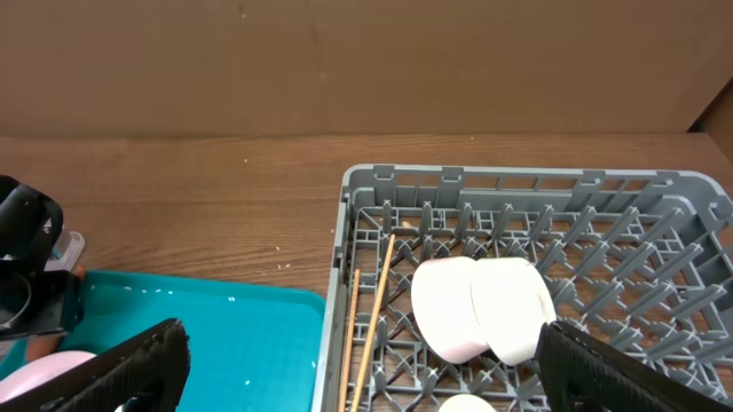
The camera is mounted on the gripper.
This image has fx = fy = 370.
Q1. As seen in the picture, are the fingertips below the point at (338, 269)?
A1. Yes.

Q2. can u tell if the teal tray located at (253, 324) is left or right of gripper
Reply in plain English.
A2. Aligning the TCP with the teal tray requires a shift to the left.

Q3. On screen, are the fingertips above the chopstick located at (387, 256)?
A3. No.

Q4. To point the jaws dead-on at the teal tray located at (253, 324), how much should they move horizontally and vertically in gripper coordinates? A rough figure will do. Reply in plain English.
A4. The in-plane displacement from the gripper axis to the teal tray located at (253, 324) amounts to 15 centimetres to the left and 28 centimetres down.

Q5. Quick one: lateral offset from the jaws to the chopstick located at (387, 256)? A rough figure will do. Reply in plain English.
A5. The lateral move that lines the hand up with the chopstick located at (387, 256) is 3 centimetres to the right.

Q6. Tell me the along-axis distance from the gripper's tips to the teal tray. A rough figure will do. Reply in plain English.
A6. Projected onto the approach axis, the distance from the fingertips to the teal tray comes to 31 centimetres.

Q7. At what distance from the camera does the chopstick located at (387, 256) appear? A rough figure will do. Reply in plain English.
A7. From the lens, the chopstick located at (387, 256) is about 44 centimetres away.

